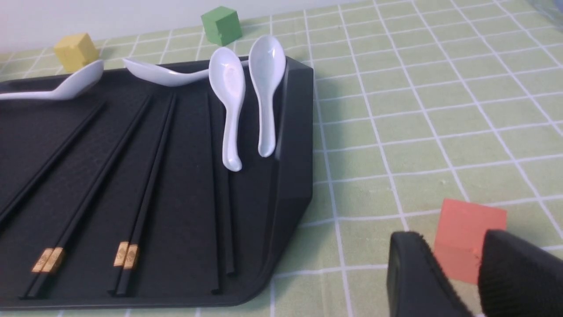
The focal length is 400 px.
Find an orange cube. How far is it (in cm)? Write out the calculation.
Pixel: (468, 218)
Opposite edges: (460, 280), (476, 204)
Size in the image = √((476 − 460)² + (280 − 204)²) = 78 px
Actual size ≈ 4.9 cm
Distance = focal length × actual size / size in the image = 400 × 4.9 / 78 = 25.1 cm
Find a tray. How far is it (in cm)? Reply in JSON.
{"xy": [81, 143], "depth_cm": 43.0}
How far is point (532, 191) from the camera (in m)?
0.30
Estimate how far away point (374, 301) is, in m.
0.25
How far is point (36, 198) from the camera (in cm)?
37.7
